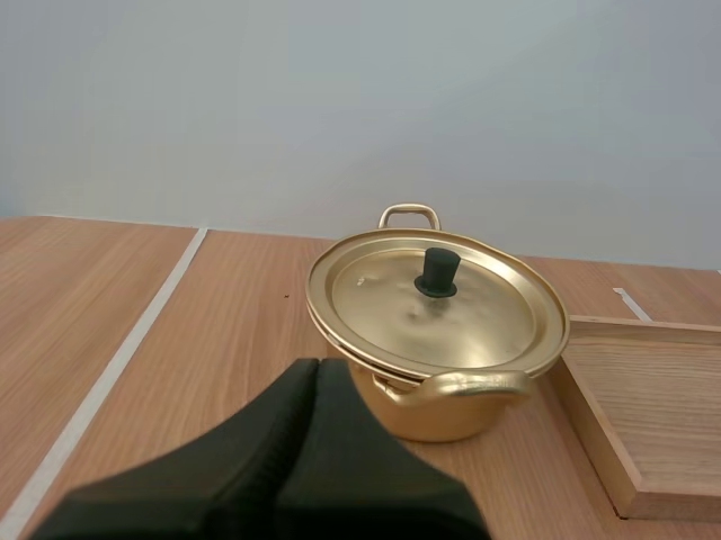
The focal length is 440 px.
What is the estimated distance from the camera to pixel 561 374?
316 mm

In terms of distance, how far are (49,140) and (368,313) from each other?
0.390 meters

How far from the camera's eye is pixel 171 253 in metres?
0.434

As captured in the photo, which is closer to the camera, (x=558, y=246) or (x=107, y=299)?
(x=107, y=299)

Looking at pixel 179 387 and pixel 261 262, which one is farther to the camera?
pixel 261 262

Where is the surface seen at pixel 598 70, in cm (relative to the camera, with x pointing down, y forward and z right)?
(-18.6, 40.4, 21.4)

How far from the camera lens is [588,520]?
0.238 m

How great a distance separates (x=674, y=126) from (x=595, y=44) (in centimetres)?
12.4

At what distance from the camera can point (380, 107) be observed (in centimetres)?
41.9

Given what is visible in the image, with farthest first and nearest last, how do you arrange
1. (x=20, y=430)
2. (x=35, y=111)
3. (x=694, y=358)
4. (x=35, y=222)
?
(x=35, y=222) > (x=35, y=111) > (x=694, y=358) > (x=20, y=430)

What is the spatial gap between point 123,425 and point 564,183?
1.473ft

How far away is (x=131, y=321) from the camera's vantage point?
0.341m

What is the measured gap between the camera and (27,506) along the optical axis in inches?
8.46

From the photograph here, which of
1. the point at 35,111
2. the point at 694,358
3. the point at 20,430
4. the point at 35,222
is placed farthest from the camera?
the point at 35,222

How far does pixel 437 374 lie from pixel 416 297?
0.075 m

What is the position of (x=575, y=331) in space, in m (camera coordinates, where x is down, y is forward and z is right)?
(0.052, 0.365, 0.173)

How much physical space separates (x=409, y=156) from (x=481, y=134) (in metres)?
0.074

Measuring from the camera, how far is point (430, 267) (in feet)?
0.899

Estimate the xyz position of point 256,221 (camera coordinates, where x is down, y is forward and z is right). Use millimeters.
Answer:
(-53, 480, -123)

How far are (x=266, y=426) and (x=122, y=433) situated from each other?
228mm

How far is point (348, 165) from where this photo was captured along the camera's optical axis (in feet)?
1.474

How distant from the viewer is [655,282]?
1.583 feet
